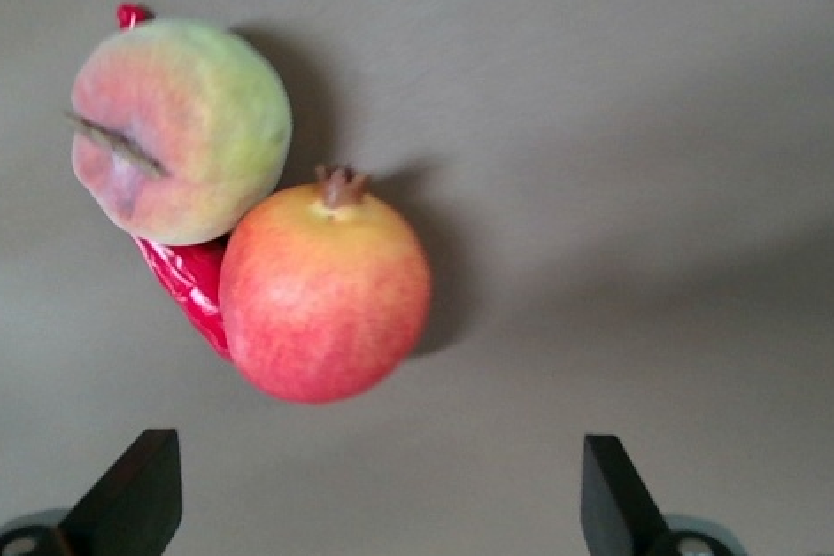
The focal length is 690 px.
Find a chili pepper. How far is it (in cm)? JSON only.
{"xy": [186, 271], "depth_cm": 26.3}
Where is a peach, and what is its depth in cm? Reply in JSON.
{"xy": [183, 108], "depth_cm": 22.2}
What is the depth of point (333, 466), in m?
0.307
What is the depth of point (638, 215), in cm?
26.0
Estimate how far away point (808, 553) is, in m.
0.264
